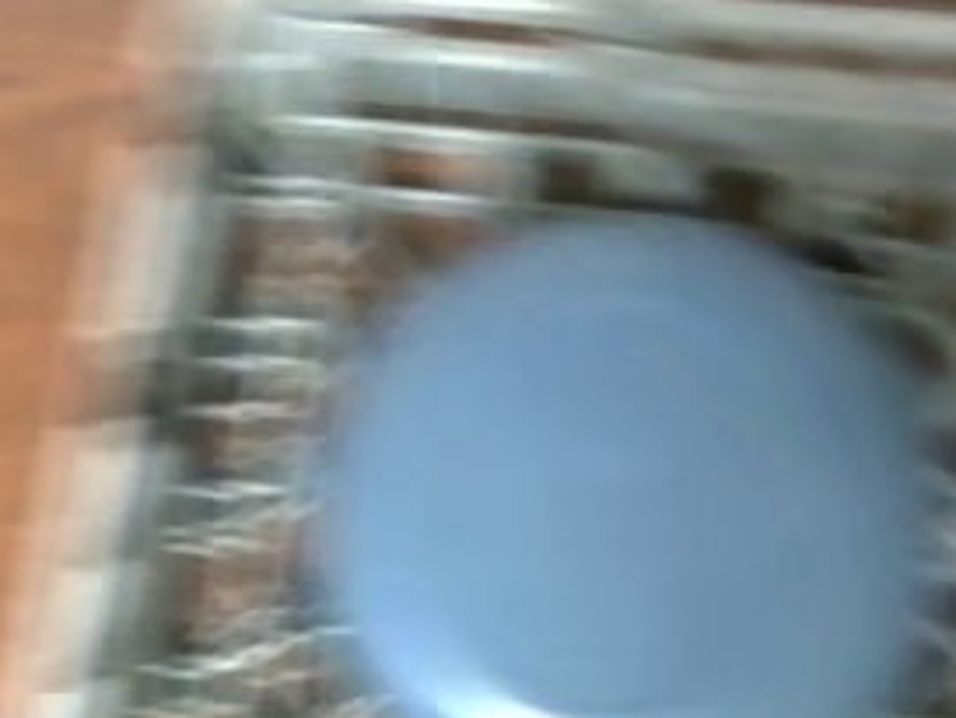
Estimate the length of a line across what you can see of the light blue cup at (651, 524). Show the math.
Physical span: about 16.8 cm
Endpoints: (322, 507), (923, 538)
Span in pixels = sqrt((923 - 322)^2 + (538 - 507)^2) = 602 px
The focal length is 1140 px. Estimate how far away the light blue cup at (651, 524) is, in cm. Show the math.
Distance from the camera = focal length * physical span / span in pixels = 1140 * 16.8 / 602 = 31.8 cm
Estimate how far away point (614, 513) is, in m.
0.322
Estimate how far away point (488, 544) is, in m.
0.330
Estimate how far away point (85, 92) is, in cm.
50.4
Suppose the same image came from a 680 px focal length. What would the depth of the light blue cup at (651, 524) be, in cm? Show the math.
Distance from the camera = focal length * physical span / span in pixels = 680 * 16.8 / 602 = 19.0 cm
